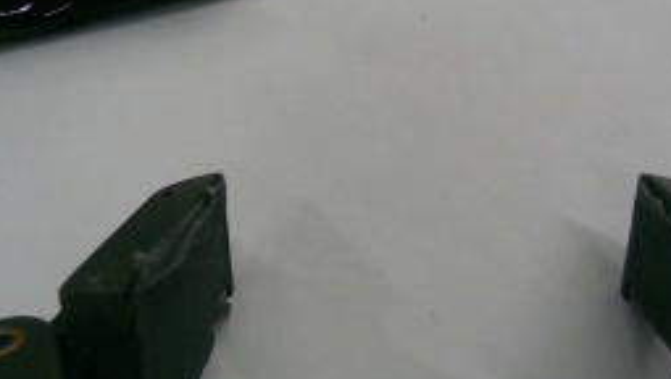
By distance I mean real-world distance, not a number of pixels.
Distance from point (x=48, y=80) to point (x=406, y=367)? 4.1 in
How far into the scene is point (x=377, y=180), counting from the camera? 4.7 in
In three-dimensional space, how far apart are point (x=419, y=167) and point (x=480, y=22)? 1.7 in
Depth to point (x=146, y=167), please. 4.9 in
